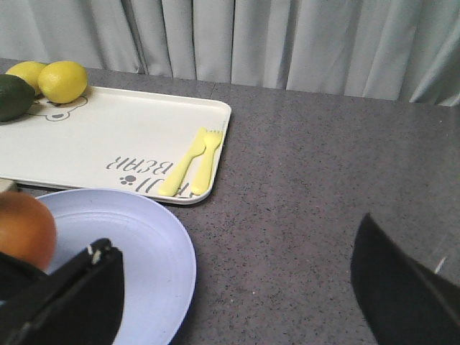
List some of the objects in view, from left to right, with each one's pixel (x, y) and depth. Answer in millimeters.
- dark green avocado: [16, 96]; 524 mm
- yellow lemon: [29, 71]; 573 mm
- yellow lemon: [60, 82]; 564 mm
- white tray: [106, 138]; 524 mm
- white tray: [159, 259]; 347 mm
- yellow plastic fork: [170, 185]; 437 mm
- yellow plastic fork: [213, 139]; 522 mm
- gray curtain: [408, 50]; 636 mm

